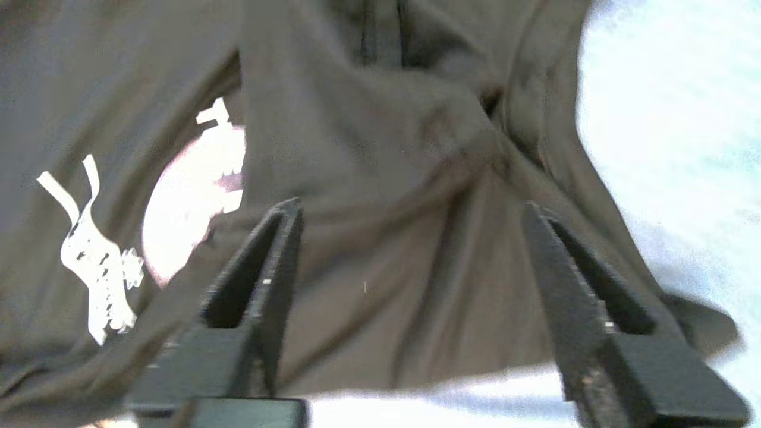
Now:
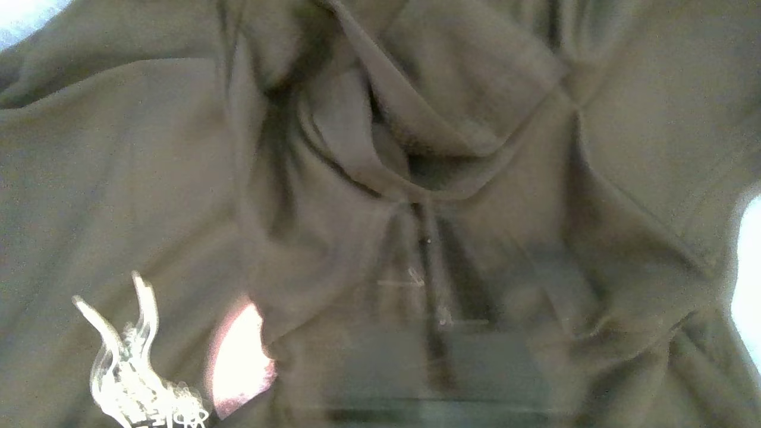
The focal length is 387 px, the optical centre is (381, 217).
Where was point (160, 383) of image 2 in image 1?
[107, 242]
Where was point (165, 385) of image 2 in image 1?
[111, 244]
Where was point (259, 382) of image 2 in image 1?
[180, 239]
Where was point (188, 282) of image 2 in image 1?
[117, 150]
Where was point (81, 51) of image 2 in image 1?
out of view
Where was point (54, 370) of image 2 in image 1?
[32, 232]
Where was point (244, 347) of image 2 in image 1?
[166, 208]
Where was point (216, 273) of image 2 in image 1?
[137, 141]
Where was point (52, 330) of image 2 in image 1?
[27, 199]
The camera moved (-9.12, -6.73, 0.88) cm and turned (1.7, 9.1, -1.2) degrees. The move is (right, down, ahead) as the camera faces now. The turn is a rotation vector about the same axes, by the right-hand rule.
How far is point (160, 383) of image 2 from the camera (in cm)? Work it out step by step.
Same point in image 1: (107, 242)
Lens distortion: small
With the camera's turn undone = (107, 242) rotated by (-1.7, -9.1, 1.2) degrees = (0, 251)
Disparity in x = 0 − 160 = -160 px
Pixels from centre = 0 − 381 = -381 px
Depth = (focal length × move right − pixels from centre × move ahead) / disparity = (387 × (-9.12) − (-381) × 0.88) / (-160) = (-3529.44 − (-335.28)) / (-160) = -3194.16 / (-160) = 20.0 cm
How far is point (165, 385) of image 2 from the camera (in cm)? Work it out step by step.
Same point in image 1: (111, 244)
Lens distortion: small
With the camera's turn undone = (111, 244) rotated by (-1.7, -9.1, 1.2) degrees = (6, 253)
Disparity in x = 6 − 165 = -159 px
Pixels from centre = 6 − 381 = -375 px
Depth = (focal length × move right − pixels from centre × move ahead) / disparity = (387 × (-9.12) − (-375) × 0.88) / (-159) = (-3529.44 − (-330)) / (-159) = -3199.44 / (-159) = 20.1 cm
